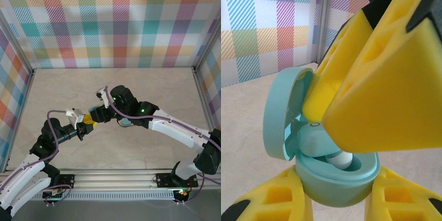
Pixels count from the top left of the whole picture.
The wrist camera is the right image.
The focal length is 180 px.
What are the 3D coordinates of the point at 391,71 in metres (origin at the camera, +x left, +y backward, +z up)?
(-0.014, -0.041, 0.009)

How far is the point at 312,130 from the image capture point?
0.079 metres

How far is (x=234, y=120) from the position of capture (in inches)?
18.63

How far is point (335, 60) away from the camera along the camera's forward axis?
0.288 feet

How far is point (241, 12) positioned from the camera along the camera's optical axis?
0.565m

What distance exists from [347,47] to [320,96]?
28 millimetres

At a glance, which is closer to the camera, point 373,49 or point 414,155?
point 373,49

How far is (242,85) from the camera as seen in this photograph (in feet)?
2.040

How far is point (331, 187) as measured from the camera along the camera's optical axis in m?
0.073

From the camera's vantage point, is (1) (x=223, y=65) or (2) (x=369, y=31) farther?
(1) (x=223, y=65)

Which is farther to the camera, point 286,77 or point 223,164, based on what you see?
point 223,164

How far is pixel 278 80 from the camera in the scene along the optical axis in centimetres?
7.5

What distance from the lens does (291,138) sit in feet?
0.278

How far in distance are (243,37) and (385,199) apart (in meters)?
0.675

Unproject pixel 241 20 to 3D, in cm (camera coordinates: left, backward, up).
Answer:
(28.4, -57.6, 28.5)

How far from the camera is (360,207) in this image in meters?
0.328

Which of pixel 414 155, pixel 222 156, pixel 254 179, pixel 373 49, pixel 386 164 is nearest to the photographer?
pixel 373 49

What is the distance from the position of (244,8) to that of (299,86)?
24.58 inches

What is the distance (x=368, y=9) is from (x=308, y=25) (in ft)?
2.660

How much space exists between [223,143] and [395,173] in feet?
1.391

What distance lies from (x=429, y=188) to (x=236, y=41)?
0.683m

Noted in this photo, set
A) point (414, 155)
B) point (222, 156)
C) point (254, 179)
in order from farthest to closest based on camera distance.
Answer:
point (414, 155), point (222, 156), point (254, 179)

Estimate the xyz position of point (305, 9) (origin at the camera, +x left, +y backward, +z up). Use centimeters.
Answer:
(10.8, -77.0, 42.9)
